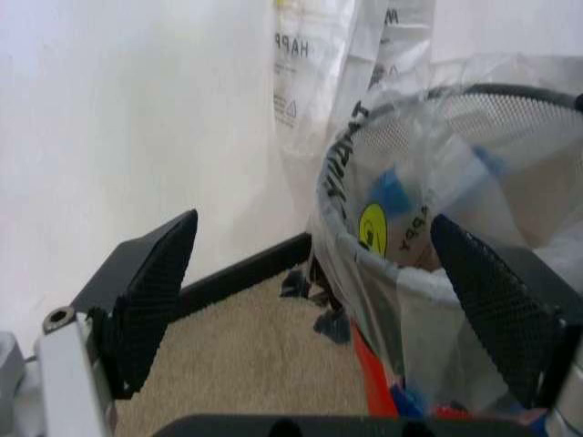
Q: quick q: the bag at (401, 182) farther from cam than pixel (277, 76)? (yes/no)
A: No.
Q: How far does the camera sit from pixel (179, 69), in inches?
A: Maybe 16.1 in.
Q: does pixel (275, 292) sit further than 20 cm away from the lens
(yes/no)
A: Yes.
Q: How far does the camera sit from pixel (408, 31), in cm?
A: 45.0 cm or so.
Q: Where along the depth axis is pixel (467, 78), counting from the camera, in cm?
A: Around 30.2 cm.
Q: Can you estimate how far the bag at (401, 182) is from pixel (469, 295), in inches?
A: ~10.2 in
